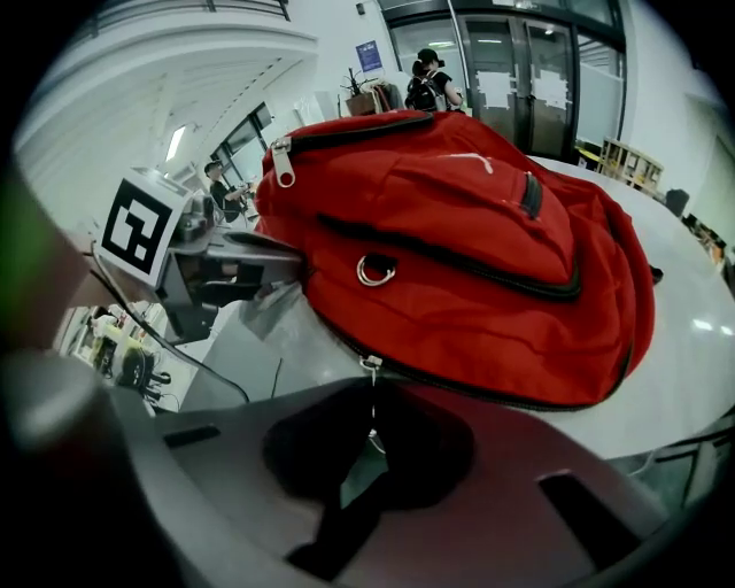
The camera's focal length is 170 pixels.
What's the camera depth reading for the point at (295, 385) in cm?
83.6
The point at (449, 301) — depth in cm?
11.5
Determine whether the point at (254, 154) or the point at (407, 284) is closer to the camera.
point at (407, 284)
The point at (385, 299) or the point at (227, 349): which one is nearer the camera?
point at (385, 299)
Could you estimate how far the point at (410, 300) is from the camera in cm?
12.5
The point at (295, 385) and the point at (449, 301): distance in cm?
100.2
